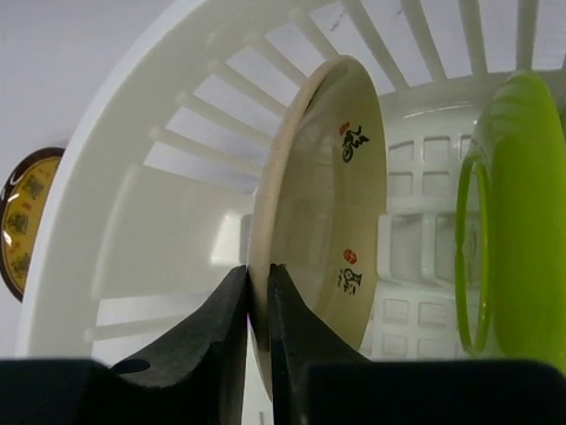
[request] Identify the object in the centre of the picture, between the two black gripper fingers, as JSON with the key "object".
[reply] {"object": "plate"}
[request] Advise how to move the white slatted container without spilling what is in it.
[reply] Keep it level and lift it slowly so the items standing inside don't tip or knock together.
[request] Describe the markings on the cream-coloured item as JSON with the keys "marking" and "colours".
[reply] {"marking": "small printed motifs", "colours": ["black", "red-orange"]}
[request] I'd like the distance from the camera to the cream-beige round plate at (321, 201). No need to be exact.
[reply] 7 inches
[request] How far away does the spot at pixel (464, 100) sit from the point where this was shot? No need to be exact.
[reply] 11 inches
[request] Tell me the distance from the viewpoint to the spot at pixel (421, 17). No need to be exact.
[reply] 8 inches
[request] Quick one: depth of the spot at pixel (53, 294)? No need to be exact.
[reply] 9 inches
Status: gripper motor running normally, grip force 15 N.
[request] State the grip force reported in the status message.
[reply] 15 N
